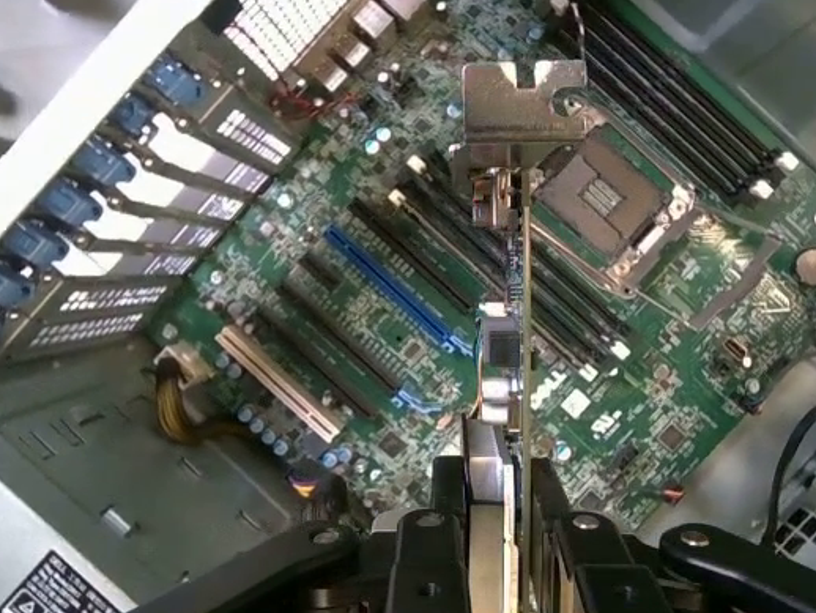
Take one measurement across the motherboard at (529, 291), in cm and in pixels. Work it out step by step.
Actual span ≈ 29.0 cm
Endpoints: (315, 118), (717, 443)
Span in the image = sqrt((717 - 315)^2 + (443 - 118)^2) = 517 px
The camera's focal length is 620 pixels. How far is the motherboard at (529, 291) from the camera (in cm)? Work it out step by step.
Distance from the camera = focal length * actual span / span in the image = 620 * 29.0 / 517 = 34.8 cm
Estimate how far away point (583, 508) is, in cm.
34.6
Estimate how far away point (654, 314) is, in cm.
34.5
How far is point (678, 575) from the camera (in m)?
0.098
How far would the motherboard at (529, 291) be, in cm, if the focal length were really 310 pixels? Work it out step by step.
Distance from the camera = focal length * actual span / span in the image = 310 * 29.0 / 517 = 17.4 cm
